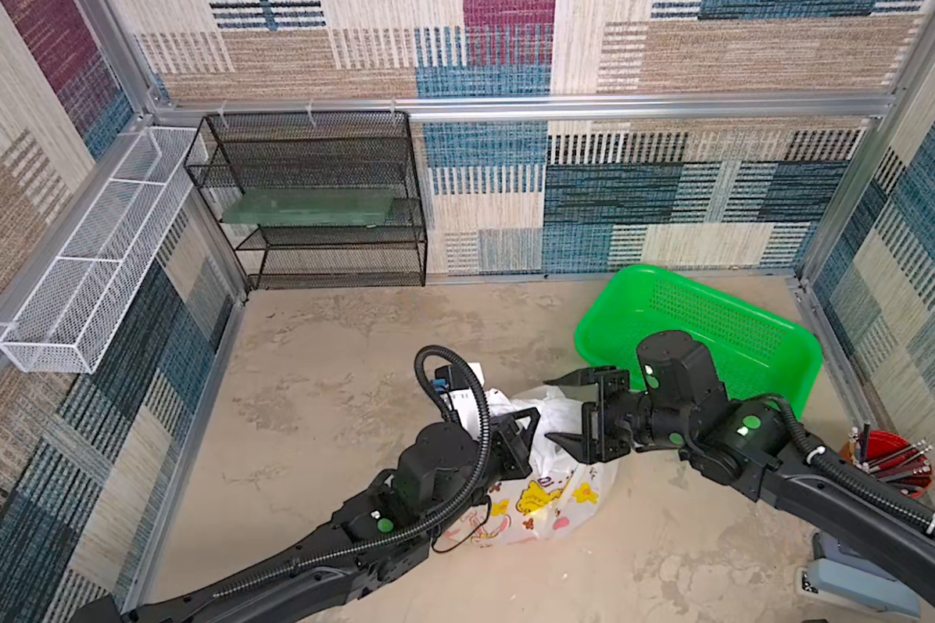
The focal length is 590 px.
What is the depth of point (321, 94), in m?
0.953
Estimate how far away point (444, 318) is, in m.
1.174
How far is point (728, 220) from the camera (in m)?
1.181
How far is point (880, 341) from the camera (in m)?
1.053
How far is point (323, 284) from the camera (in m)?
1.254
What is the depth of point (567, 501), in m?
0.822
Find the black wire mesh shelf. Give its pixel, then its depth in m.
(317, 198), 1.089 m
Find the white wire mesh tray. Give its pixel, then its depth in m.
(69, 324), 0.714 m
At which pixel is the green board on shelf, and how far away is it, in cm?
(301, 206), 97.7 cm
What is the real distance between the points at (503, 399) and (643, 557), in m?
0.354
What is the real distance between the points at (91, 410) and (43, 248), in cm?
23.0
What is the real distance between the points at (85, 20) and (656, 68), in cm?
82.7
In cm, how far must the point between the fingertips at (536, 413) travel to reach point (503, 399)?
4.9
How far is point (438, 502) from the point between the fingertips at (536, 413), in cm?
21.3
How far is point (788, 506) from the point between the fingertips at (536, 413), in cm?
30.9
